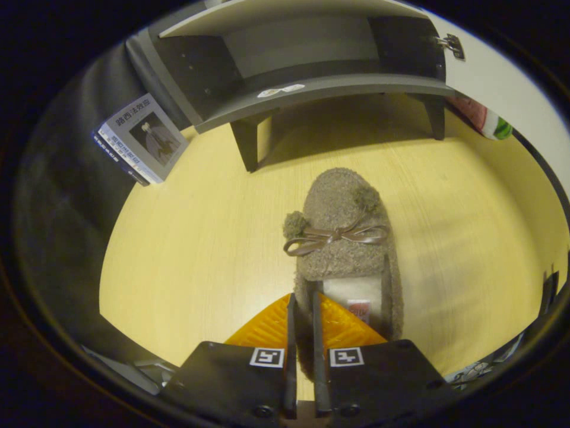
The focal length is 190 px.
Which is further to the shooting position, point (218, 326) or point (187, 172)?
point (187, 172)

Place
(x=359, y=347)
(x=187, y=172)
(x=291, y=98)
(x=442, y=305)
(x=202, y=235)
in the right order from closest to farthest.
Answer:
(x=359, y=347) < (x=442, y=305) < (x=291, y=98) < (x=202, y=235) < (x=187, y=172)

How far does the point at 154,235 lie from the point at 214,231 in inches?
6.61

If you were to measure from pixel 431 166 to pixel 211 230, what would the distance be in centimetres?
34.1

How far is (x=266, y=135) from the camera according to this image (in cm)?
35.2

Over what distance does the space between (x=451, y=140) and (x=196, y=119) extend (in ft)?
1.32

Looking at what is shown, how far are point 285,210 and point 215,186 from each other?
5.96 inches

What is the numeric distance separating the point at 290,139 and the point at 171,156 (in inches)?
13.72

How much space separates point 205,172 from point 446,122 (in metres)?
0.52

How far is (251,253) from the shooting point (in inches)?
9.22

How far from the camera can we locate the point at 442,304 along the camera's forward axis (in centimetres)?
12.8

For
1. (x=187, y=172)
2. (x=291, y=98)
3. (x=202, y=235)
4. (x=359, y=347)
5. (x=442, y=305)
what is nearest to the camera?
(x=359, y=347)

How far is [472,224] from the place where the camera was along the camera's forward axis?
154 millimetres

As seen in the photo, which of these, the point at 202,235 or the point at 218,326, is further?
the point at 202,235

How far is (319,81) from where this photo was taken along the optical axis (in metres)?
0.19

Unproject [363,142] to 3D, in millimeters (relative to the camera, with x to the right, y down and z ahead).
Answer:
(121, -132, 271)

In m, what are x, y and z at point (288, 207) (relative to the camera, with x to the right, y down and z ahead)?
(0.005, -0.009, 0.250)

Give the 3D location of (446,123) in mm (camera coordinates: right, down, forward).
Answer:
(315, -218, 246)

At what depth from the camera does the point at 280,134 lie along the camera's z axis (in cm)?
33.8

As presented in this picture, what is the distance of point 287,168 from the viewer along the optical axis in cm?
28.6

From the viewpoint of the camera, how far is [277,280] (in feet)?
0.68

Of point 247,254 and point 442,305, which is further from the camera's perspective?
point 247,254

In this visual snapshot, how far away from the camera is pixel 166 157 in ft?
1.41
